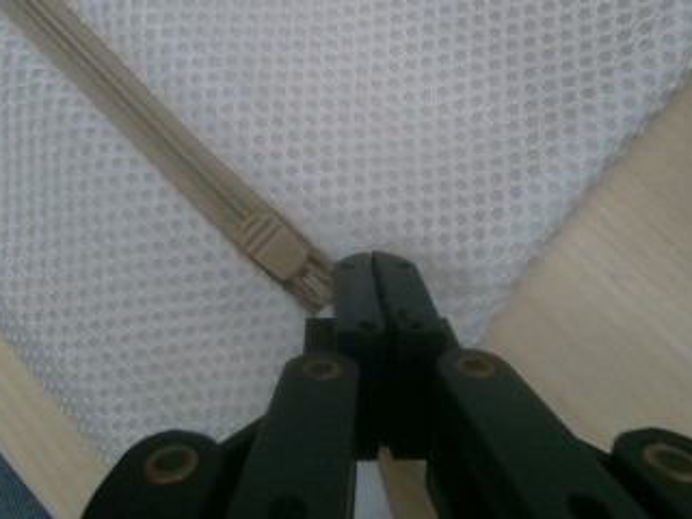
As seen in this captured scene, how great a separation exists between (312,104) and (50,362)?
8.3 cm

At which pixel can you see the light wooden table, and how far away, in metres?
(673, 284), 0.108 metres

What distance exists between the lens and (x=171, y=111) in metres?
0.11

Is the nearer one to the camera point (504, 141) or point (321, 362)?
point (321, 362)

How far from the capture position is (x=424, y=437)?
74 millimetres

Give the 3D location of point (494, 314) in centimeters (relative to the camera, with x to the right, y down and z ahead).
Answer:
(3.0, 1.1, 9.7)

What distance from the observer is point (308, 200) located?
0.337 ft

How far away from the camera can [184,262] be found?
0.10 metres

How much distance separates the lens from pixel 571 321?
110 mm

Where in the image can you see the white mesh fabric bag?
(390, 120)

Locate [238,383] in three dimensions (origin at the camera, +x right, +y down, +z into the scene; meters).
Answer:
(-0.023, 0.027, 0.100)

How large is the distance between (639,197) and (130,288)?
0.12 metres

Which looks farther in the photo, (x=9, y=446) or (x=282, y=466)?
(x=9, y=446)

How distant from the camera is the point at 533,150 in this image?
0.10 metres

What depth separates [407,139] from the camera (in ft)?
0.33

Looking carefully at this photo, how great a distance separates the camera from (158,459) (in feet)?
0.18

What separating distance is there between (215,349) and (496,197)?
2.65 inches

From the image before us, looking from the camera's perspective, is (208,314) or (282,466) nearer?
(282,466)

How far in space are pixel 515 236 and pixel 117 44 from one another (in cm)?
10.5
